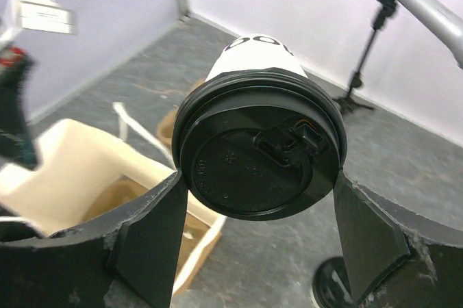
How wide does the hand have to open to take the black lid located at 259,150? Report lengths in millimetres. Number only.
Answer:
78
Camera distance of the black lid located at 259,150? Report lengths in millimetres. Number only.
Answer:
127
